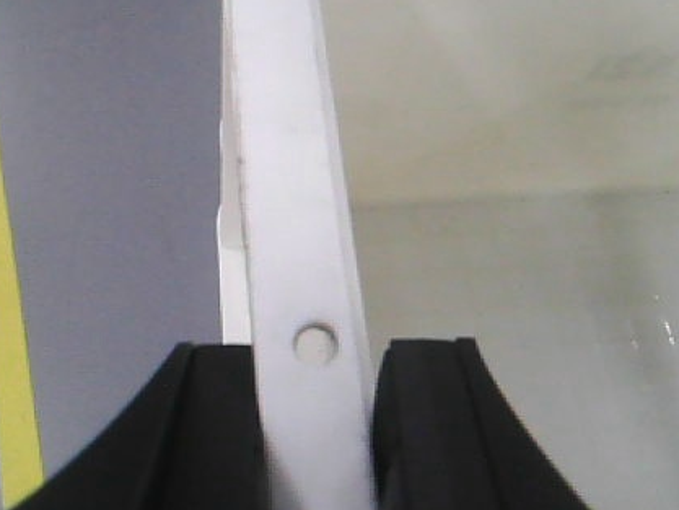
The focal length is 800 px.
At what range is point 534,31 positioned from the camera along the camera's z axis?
25.8 cm

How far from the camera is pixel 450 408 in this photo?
9.4 cm

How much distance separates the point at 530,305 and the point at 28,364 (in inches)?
37.50

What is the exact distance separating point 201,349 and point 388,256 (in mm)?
253

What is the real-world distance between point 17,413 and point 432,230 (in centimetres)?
94.7

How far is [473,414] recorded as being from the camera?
0.09 meters

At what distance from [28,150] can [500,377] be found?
3.547ft

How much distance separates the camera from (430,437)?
0.292 ft

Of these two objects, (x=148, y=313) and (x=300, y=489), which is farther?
(x=148, y=313)

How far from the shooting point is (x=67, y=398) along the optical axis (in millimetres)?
1087

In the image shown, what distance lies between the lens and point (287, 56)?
0.377 ft

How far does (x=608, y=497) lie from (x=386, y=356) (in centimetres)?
26.4

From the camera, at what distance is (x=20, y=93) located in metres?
1.31

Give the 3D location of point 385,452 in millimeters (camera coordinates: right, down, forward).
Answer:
(5, 22, 95)

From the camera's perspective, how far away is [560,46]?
0.27m

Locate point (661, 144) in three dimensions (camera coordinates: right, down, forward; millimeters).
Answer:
(132, -46, 331)

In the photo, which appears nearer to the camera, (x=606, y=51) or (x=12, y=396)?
(x=606, y=51)

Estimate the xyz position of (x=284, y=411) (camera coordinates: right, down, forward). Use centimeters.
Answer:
(-0.7, 1.9, 9.9)

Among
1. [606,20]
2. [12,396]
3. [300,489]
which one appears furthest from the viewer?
[12,396]

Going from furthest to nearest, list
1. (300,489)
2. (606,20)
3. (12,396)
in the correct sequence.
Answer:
1. (12,396)
2. (606,20)
3. (300,489)

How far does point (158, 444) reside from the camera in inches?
3.38

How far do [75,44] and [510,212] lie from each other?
122.2cm

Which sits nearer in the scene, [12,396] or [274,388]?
[274,388]
